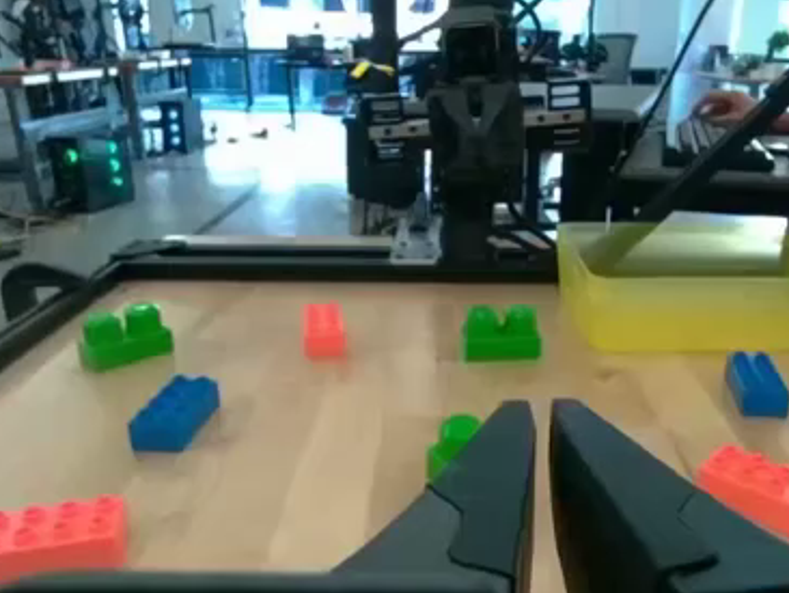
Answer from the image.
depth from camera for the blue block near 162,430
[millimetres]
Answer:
425mm, roughly.
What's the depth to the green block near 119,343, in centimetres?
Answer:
53.6cm, roughly.
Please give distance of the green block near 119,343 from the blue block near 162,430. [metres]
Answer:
Estimated: 0.147m.
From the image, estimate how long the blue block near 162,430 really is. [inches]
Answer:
I'd put the blue block near 162,430 at 2.5in.
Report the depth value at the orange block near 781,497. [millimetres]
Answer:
The depth is 368mm.
